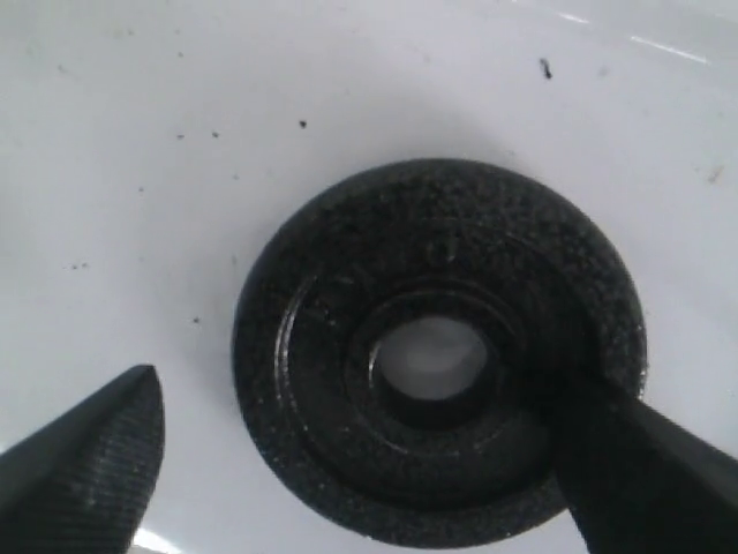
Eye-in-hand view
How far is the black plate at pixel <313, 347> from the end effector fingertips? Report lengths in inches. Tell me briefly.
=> Straight-line range from the fingertips to the black plate at pixel <313, 347>: 0.6 inches.
